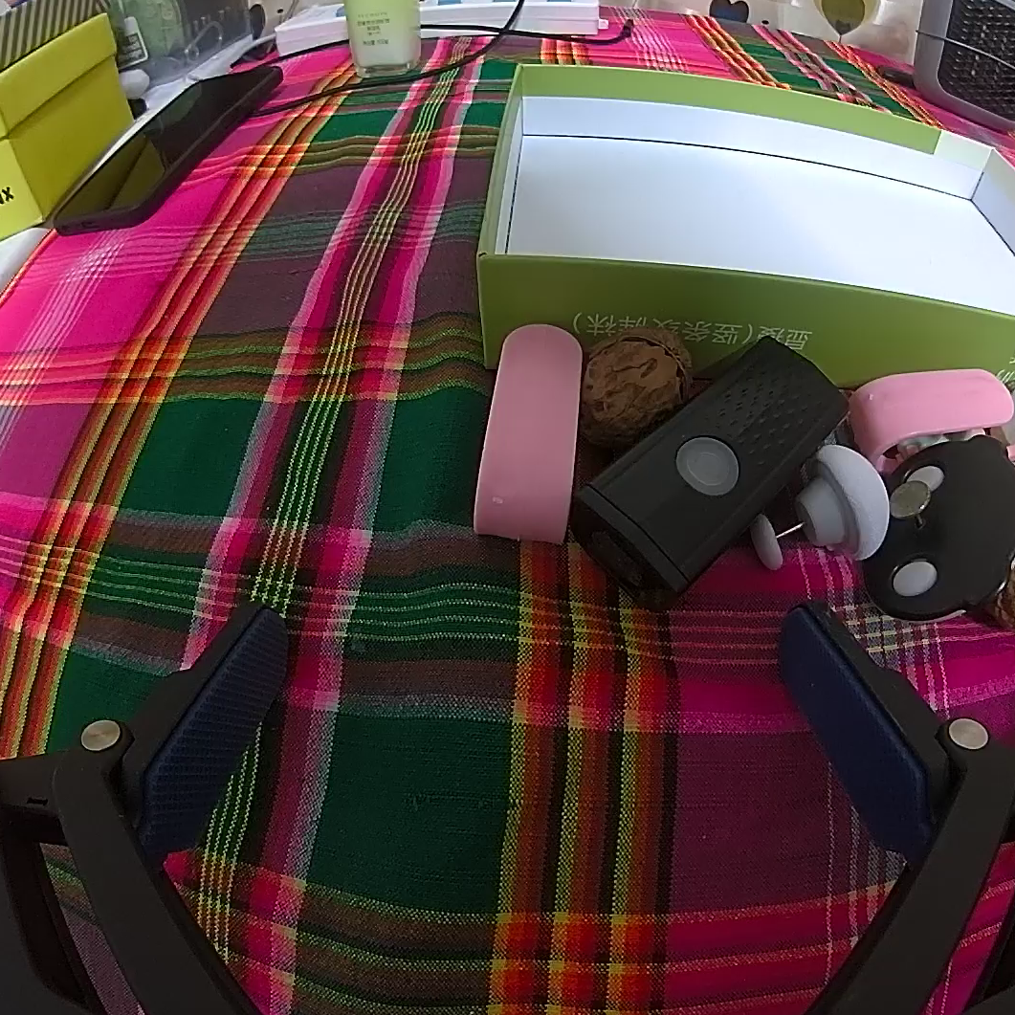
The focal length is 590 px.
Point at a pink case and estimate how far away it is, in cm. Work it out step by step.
Position in the image: (528, 433)
Opposite edges: (487, 426), (576, 438)
Apparent span = √((576 - 487)² + (438 - 426)²) = 90 px
True span ≈ 1.8 cm
Depth = focal length · true span / apparent span = 590 · 1.8 / 90 = 11.8 cm
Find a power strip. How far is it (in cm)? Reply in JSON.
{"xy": [437, 17], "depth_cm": 34.8}
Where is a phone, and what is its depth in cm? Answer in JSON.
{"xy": [169, 151], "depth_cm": 23.8}
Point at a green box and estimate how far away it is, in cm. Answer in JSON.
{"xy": [724, 290], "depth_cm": 13.4}
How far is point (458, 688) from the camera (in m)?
0.103
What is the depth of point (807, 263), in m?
0.182
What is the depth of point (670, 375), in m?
0.122
